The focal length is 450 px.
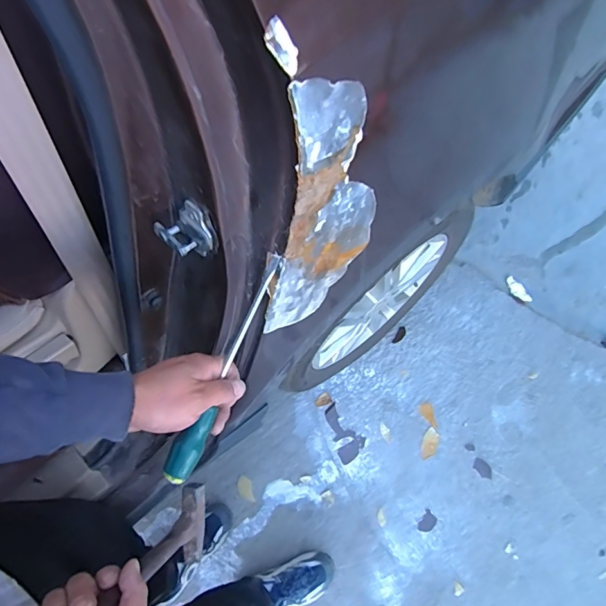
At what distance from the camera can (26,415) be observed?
0.34m

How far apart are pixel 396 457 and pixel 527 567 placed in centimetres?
43.1

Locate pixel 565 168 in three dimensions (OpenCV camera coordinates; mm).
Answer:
(934, -477, 1593)

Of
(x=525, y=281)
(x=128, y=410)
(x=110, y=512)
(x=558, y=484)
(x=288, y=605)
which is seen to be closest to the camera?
(x=128, y=410)

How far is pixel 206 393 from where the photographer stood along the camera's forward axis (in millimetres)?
427

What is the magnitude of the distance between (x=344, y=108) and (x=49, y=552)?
0.62m

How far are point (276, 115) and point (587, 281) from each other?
144.7 cm

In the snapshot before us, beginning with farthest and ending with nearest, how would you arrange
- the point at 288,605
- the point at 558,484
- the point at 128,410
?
the point at 558,484
the point at 288,605
the point at 128,410

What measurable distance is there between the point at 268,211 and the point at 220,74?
5.16 inches

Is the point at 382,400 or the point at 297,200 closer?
the point at 297,200

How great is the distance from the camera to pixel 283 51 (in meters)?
0.31

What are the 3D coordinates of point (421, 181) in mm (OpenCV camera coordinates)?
(209, -213, 794)

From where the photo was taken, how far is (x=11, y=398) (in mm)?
342

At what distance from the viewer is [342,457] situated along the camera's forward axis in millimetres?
1265

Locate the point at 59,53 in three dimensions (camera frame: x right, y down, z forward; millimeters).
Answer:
(-167, -171, 318)

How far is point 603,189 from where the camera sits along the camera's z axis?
1.57 meters

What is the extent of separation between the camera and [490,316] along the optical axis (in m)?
1.42

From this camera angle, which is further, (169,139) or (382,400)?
(382,400)

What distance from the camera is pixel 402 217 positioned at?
0.83 m

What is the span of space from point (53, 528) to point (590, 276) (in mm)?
1588

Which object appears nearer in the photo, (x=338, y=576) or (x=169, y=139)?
(x=169, y=139)

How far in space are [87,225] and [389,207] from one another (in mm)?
493

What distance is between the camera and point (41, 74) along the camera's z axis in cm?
42.0
